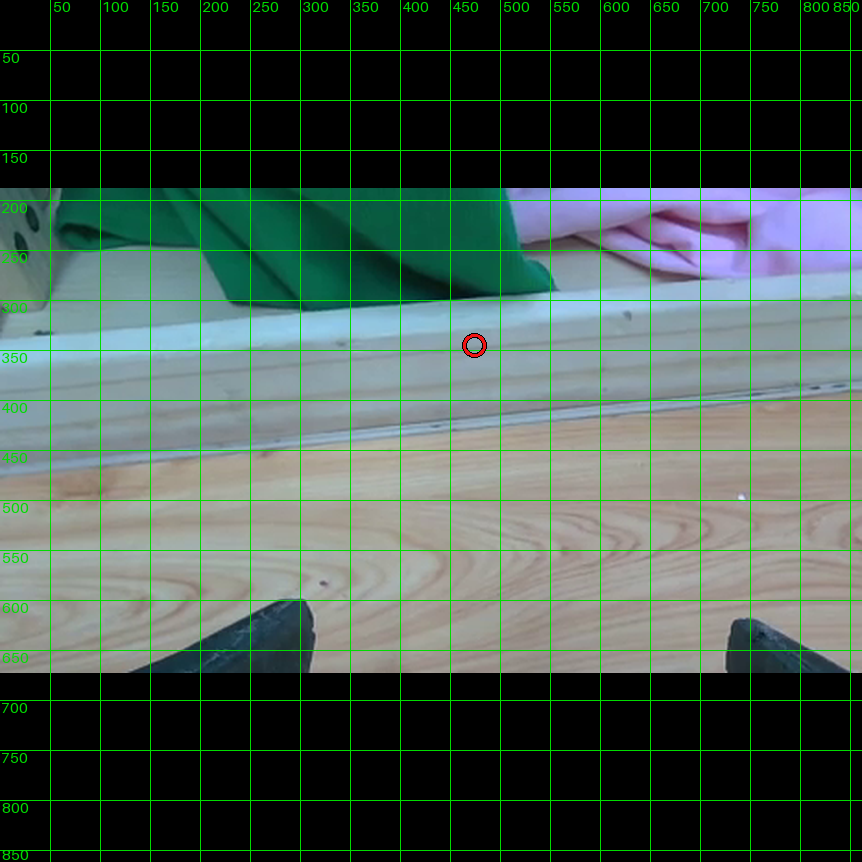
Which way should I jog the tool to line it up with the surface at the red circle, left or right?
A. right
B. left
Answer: B
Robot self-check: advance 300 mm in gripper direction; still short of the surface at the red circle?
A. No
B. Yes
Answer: A
